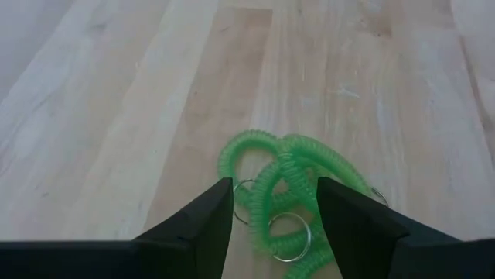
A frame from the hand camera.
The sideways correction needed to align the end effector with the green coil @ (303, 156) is 0.7 inches right.
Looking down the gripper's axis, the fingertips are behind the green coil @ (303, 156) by 0.9 inches.
